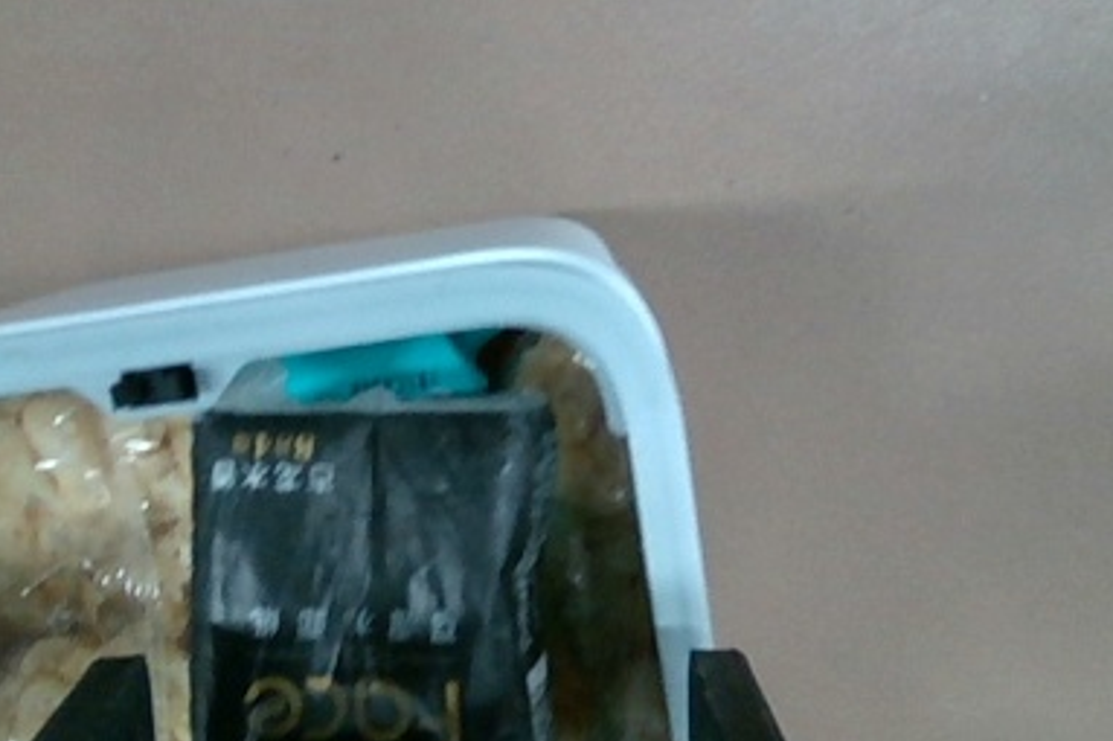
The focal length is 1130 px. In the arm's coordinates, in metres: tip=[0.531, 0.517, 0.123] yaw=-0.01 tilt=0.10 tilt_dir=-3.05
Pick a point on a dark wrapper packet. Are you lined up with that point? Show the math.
Dark wrapper packet: pixel (367, 666)
Where the gripper would land: (423, 683)
Gap right in the picture ≈ -0.009 m
Gap up in the picture ≈ 0.002 m
Picture right, in the arm's axes = (cos(yaw), sin(yaw)) = (cos(-0.01), sin(-0.01)) = (1.000, -0.010)
Picture up, in the arm's axes = (-sin(yaw), cos(yaw)) = (0.010, 1.000)
Move = gap right × picture right + gap up × picture up = -0.009 × (1.000, -0.010) + 0.002 × (0.010, 1.000) = (-0.009, 0.002) m
New position = tip + move = (0.531, 0.517) + (-0.009, 0.002) = (0.522, 0.519) m
Distance to move = √((-0.009)² + 0.002²) = 0.009 m
Lined up (within 0.02 m)? 0.009 < 0.02, so yes
